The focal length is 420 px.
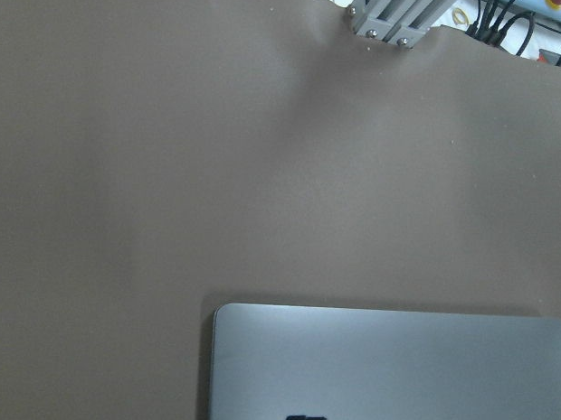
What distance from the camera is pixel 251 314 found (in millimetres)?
281

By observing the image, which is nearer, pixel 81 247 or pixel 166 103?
pixel 81 247

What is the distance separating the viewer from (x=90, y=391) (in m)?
0.245

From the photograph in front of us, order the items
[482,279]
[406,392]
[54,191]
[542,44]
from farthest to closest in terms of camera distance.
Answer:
[542,44] → [482,279] → [406,392] → [54,191]

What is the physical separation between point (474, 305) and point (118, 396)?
28.2cm

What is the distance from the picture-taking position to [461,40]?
1.418ft

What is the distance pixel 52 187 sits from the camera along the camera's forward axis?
26.6 centimetres

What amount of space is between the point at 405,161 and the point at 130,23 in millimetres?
248

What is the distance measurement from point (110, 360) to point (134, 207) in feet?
0.320

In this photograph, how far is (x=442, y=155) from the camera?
38.5cm

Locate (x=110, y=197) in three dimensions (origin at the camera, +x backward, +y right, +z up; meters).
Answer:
(-0.277, -0.112, 0.008)

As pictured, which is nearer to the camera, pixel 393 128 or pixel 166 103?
pixel 166 103

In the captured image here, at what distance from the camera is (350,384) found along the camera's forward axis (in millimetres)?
290

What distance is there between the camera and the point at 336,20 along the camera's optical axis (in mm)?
380

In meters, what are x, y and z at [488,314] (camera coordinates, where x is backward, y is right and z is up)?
(-0.356, 0.176, -0.089)

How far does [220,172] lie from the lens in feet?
1.010

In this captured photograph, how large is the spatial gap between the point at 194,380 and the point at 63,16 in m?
0.267

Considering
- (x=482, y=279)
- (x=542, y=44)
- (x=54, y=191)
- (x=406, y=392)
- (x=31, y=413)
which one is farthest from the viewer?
(x=542, y=44)

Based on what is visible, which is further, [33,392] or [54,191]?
[54,191]

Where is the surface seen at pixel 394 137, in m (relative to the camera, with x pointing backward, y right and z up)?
(-0.372, 0.101, 0.064)

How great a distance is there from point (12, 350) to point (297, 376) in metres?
0.172

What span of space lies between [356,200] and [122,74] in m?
0.201

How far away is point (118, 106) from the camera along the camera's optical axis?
0.294m
